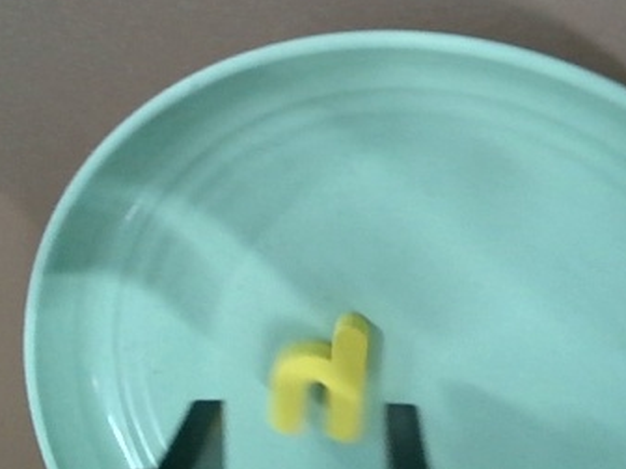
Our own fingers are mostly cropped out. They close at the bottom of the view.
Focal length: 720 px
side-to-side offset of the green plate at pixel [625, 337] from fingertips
7.4 centimetres right
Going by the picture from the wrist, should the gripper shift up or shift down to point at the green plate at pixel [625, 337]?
Up
